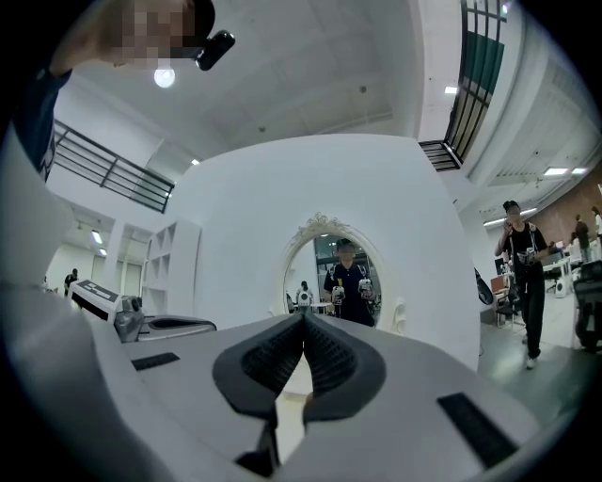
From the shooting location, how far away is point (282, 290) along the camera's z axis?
2.370 ft

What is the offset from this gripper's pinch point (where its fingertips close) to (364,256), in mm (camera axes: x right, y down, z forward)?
(301, 5, 531)

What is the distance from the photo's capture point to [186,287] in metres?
1.083

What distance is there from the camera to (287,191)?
90.9cm

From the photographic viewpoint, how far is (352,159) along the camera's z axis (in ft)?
2.553

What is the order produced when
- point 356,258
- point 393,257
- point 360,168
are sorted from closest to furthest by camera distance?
point 393,257 < point 356,258 < point 360,168

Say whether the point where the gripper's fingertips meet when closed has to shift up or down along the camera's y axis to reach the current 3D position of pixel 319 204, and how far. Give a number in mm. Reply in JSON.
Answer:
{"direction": "up", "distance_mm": 275}

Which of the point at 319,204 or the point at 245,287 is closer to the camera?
the point at 319,204

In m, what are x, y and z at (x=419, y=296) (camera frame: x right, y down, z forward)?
(0.490, 0.216, 0.472)

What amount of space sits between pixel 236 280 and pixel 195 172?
2.448 metres

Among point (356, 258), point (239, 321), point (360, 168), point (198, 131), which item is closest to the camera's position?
point (356, 258)

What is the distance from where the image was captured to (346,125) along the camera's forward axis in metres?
3.756

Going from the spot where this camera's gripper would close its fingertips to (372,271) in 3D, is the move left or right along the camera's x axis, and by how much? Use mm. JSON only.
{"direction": "right", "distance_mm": 330}

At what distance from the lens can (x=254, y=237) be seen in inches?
36.83

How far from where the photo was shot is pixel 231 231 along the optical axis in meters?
1.073

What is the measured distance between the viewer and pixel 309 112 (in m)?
3.459

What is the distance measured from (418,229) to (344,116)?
196.97 inches

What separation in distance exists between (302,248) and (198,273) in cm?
109.9

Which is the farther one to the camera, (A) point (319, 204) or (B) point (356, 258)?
(A) point (319, 204)

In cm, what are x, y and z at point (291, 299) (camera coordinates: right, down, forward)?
(-6.2, 30.7, 75.1)

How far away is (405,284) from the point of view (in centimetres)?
50.8

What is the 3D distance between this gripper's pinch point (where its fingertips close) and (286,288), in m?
0.675

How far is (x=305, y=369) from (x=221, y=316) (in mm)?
711

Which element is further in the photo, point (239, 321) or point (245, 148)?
point (245, 148)

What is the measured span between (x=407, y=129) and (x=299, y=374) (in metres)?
5.903

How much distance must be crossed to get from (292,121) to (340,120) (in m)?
1.580

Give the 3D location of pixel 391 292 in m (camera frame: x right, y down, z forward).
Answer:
(0.360, 0.194, 0.501)
